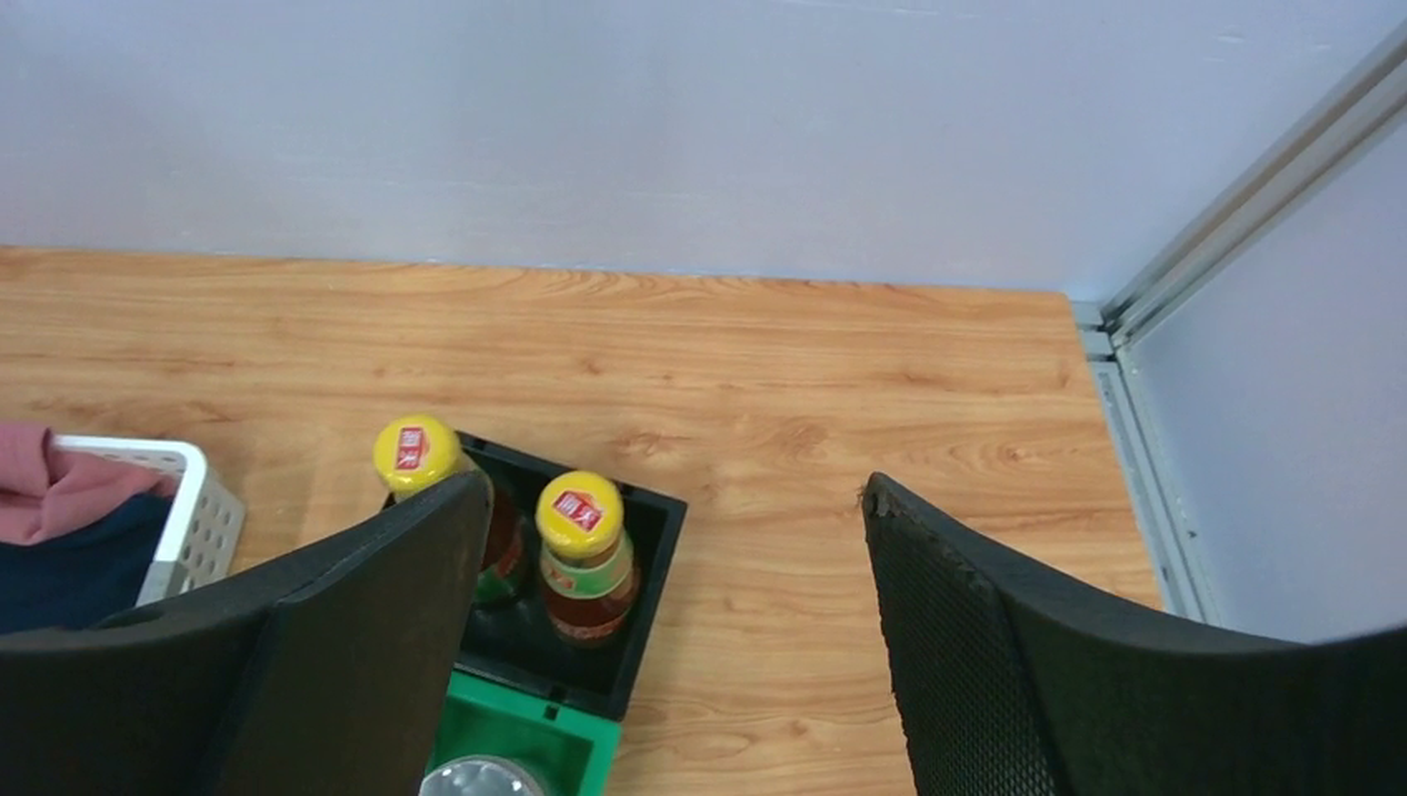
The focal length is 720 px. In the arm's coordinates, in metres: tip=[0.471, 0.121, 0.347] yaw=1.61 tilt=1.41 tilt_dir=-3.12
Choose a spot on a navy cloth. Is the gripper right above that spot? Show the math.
Navy cloth: pixel (70, 579)
Where the gripper would land: (638, 705)
Offset right in the picture: about -0.301 m
Offset up in the picture: about 0.048 m
Picture right, in the arm's axes = (cos(yaw), sin(yaw)) = (cos(1.61), sin(1.61)) = (-0.039, 0.999)
Picture up, in the arm's axes = (-sin(yaw), cos(yaw)) = (-0.999, -0.039)
Move = offset right * picture right + offset up * picture up = -0.301 * (-0.039, 0.999) + 0.048 * (-0.999, -0.039) = (-0.036, -0.303) m
Target = tip + move = (0.471, 0.121) + (-0.036, -0.303) = (0.435, -0.182) m
Distance to move = sqrt((-0.036)^2 + (-0.303)^2) = 0.305 m
Lined up (within 0.02 m)? 0.305 >= 0.02, so no
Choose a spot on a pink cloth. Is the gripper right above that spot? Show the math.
Pink cloth: pixel (65, 488)
Where the gripper would land: (638, 705)
Offset right in the picture: about -0.308 m
Offset up in the picture: about 0.089 m
Picture right, in the arm's axes = (cos(yaw), sin(yaw)) = (cos(1.61), sin(1.61)) = (-0.039, 0.999)
Picture up, in the arm's axes = (-sin(yaw), cos(yaw)) = (-0.999, -0.039)
Move = offset right * picture right + offset up * picture up = -0.308 * (-0.039, 0.999) + 0.089 * (-0.999, -0.039) = (-0.077, -0.311) m
Target = tip + move = (0.471, 0.121) + (-0.077, -0.311) = (0.394, -0.190) m
Distance to move = sqrt((-0.077)^2 + (-0.311)^2) = 0.320 m
Lined up (within 0.02 m)? 0.320 >= 0.02, so no
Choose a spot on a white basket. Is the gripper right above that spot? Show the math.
White basket: pixel (198, 543)
Where the gripper would land: (638, 705)
Offset right in the picture: about -0.245 m
Offset up in the picture: about 0.070 m
Picture right, in the arm's axes = (cos(yaw), sin(yaw)) = (cos(1.61), sin(1.61)) = (-0.039, 0.999)
Picture up, in the arm's axes = (-sin(yaw), cos(yaw)) = (-0.999, -0.039)
Move = offset right * picture right + offset up * picture up = -0.245 * (-0.039, 0.999) + 0.070 * (-0.999, -0.039) = (-0.060, -0.247) m
Target = tip + move = (0.471, 0.121) + (-0.060, -0.247) = (0.411, -0.126) m
Distance to move = sqrt((-0.060)^2 + (-0.247)^2) = 0.254 m
Lined up (within 0.02 m)? 0.254 >= 0.02, so no
